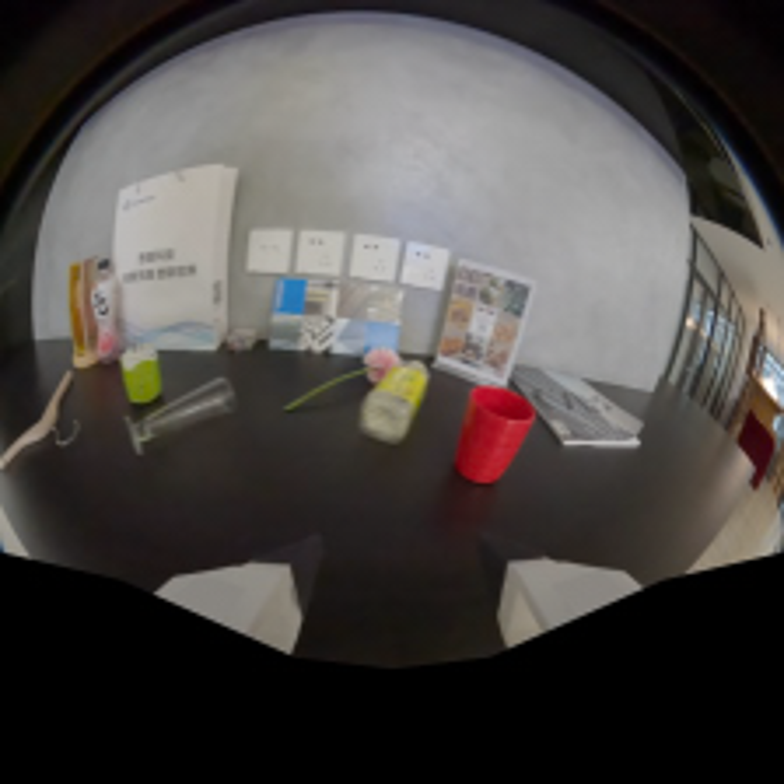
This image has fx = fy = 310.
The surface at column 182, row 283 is 134 millimetres above the work surface.
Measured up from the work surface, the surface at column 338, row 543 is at 0 millimetres.
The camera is 221 millimetres above the work surface.
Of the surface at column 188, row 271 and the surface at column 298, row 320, the surface at column 298, row 320 is lower.
